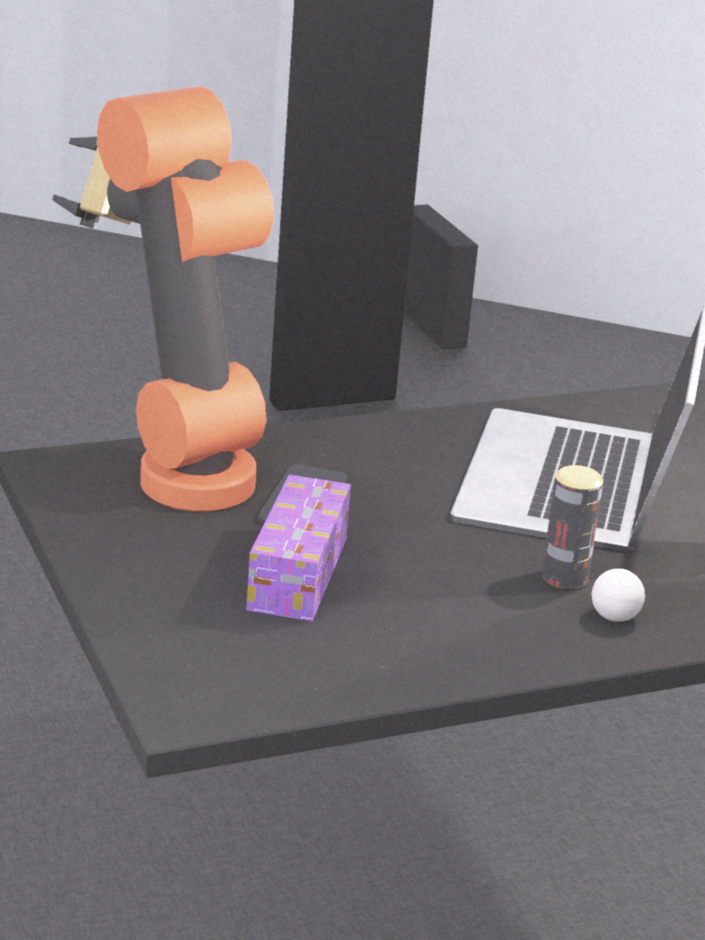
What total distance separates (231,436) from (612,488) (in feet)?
1.577

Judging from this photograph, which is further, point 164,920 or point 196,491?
point 164,920

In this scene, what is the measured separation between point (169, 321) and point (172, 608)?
0.352 m

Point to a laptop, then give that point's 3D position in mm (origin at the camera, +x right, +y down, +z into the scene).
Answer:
[549, 444], at (253, -32, 2446)

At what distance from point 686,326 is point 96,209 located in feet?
8.893

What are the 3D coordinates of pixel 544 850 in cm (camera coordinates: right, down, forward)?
(28.9, 57.2, 286.3)

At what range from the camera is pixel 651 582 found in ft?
7.118

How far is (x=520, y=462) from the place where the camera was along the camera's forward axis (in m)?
2.394

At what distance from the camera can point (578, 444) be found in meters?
2.453

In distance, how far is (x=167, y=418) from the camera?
2.204m

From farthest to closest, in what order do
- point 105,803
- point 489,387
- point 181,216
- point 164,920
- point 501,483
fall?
1. point 489,387
2. point 105,803
3. point 164,920
4. point 501,483
5. point 181,216

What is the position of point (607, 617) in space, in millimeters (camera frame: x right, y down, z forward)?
(277, 160, 2070)

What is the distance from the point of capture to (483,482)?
2336 mm

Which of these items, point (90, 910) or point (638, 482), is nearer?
point (638, 482)

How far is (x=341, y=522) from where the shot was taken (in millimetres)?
2139

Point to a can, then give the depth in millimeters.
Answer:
[572, 527], 2099 millimeters

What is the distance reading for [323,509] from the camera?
2.112 metres

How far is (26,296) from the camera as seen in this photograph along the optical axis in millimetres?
4656

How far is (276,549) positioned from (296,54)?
6.672 feet
